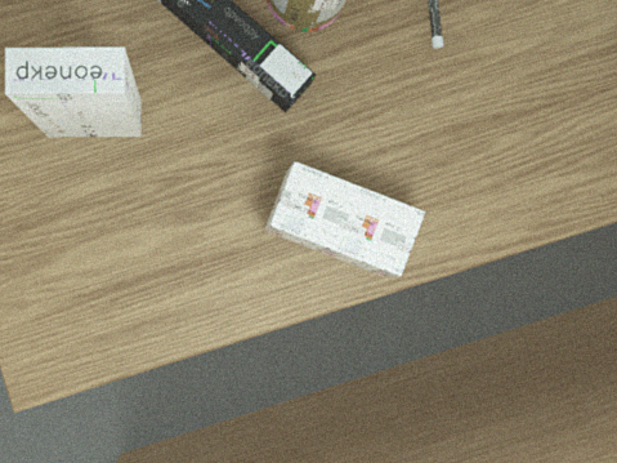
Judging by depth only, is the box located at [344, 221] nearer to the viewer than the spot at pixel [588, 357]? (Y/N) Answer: Y
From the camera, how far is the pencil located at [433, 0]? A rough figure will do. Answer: 856 millimetres
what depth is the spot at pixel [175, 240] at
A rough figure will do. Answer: 818 millimetres
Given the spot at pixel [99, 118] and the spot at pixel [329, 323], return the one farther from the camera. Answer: The spot at pixel [329, 323]
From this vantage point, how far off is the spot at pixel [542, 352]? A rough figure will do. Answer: 1254 millimetres
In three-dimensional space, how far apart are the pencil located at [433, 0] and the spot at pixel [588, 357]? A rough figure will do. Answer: 534 millimetres
